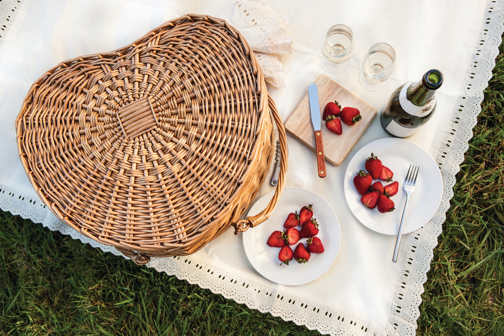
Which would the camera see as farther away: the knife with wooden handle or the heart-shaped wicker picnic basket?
The knife with wooden handle.
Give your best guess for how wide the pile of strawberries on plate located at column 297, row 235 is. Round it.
4 in.
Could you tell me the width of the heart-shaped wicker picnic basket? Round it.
17 in.
